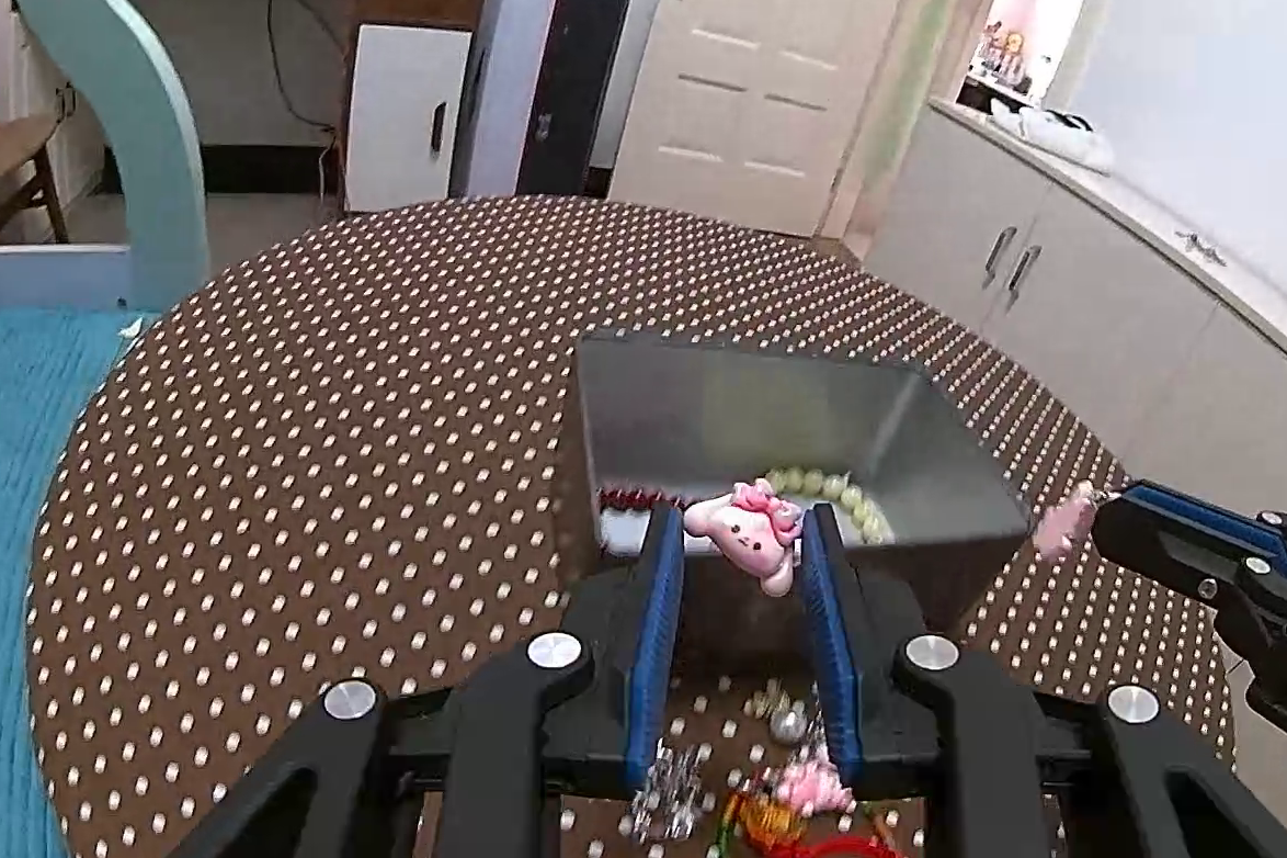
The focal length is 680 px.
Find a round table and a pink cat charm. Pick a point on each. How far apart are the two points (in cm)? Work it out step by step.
Round table: pixel (323, 528), depth ~ 19.9 cm
Pink cat charm: pixel (754, 533), depth ~ 12.1 cm
Difference across the image ~ 15.2 cm
Depth difference = 19.9 - 12.1 = 7.8 cm
Straight-line distance = sqrt(difference across the image**2 + depth difference**2) = sqrt(15.2**2 + 7.8**2) = 17.1 cm
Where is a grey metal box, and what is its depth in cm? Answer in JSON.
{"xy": [949, 450], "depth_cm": 25.2}
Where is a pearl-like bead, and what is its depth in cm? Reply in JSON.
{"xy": [787, 722], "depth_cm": 18.8}
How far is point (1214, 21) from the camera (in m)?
1.119
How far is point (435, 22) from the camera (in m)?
1.246
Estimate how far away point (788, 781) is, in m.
0.168
